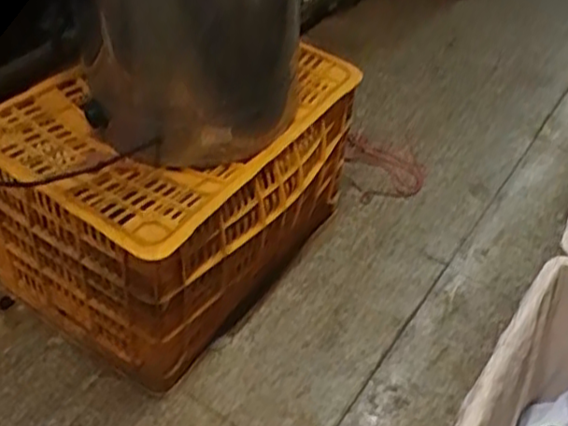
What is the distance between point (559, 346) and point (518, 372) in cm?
26.0

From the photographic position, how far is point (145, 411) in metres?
1.313

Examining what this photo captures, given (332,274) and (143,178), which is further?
(332,274)

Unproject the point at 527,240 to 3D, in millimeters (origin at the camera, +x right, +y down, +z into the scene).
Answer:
(616, 70, 1779)

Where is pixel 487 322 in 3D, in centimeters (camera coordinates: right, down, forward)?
(43.2, 23.3, 149.5)

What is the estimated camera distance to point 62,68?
1.345 meters

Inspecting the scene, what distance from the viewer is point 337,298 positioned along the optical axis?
154.7 cm

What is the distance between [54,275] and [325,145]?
563 millimetres

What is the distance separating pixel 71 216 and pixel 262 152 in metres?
0.343

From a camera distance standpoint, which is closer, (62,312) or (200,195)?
(200,195)

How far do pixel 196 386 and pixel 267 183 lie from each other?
0.422 meters

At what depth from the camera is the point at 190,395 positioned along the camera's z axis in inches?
53.30

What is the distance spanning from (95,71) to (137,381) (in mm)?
581

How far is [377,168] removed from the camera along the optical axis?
183.1 centimetres

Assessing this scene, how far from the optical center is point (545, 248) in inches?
67.34

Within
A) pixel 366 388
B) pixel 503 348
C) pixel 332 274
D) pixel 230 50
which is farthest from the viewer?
pixel 332 274

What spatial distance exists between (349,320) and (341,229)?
314mm

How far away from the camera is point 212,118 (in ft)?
3.781

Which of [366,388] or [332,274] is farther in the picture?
[332,274]

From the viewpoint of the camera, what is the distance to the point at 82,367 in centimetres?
136.3

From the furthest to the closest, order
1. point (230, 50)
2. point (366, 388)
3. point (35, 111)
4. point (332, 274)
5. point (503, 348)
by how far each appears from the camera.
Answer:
1. point (332, 274)
2. point (366, 388)
3. point (35, 111)
4. point (230, 50)
5. point (503, 348)

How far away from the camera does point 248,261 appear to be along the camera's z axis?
1350mm

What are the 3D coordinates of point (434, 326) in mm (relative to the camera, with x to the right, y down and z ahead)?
(326, 245, 1520)
